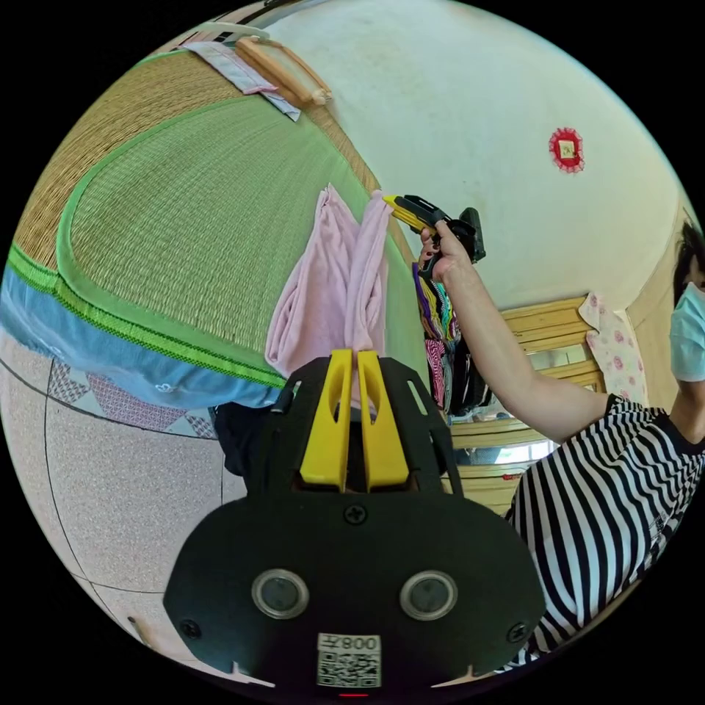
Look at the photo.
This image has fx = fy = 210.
how far away is the surface at (482, 417) from the camera in this shot
Reply in plain English.
Close to 237 centimeters.
nearer the camera? the surface at (274, 264) or the surface at (208, 262)
Reply in plain English.
Pretty sure it's the surface at (208, 262).
Please report the distance between the lens and the surface at (507, 420). Reply in plain English.
Around 216 centimeters.
Of the surface at (329, 208) and the surface at (194, 426), is the latter farther from the camera?
yes
What distance is the surface at (487, 496) from the camera at? Reply in plain English.
The surface at (487, 496) sits about 194 centimeters away.
How long would a straight line from the surface at (208, 262) to the surface at (274, 264) be? Reply in plain English.
~14 centimeters
